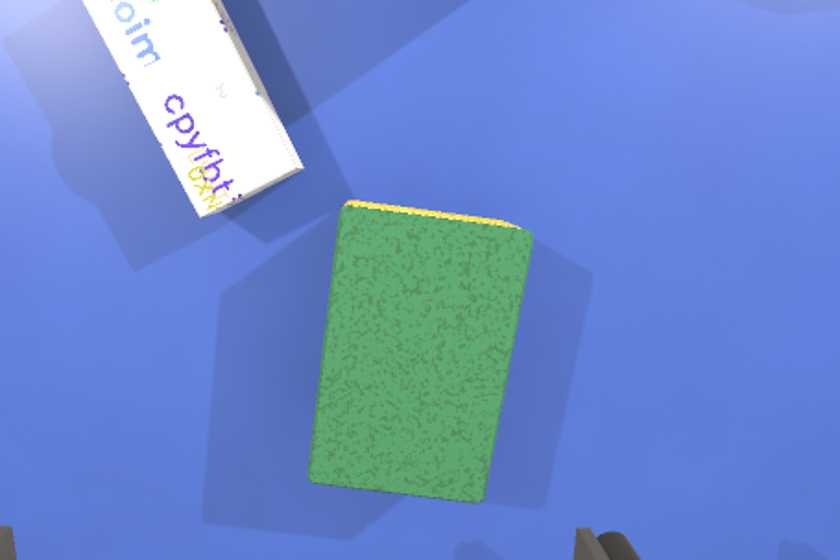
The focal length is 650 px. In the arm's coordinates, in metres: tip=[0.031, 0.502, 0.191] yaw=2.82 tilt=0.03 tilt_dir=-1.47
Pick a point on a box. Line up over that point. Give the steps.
Box: at (181, 56)
Where the gripper would land: (330, 378)
Error right in the image ≈ -0.043 m
Error up in the image ≈ 0.092 m
Image right, in the arm's axes = (cos(yaw), sin(yaw)) = (cos(2.82), sin(2.82)) = (-0.949, 0.316)
Image up, in the arm's axes = (-sin(yaw), cos(yaw)) = (-0.316, -0.949)
Move = error right × image right + error up × image up = -0.043 × (-0.949, 0.316) + 0.092 × (-0.316, -0.949) = (0.012, -0.101) m
Target = tip + move = (0.031, 0.502) + (0.012, -0.101) = (0.043, 0.401) m
Length of the move = √(0.012² + (-0.101)²) = 0.102 m
Lined up to begin with (within 0.02 m)? 0.102 ≥ 0.02, so no
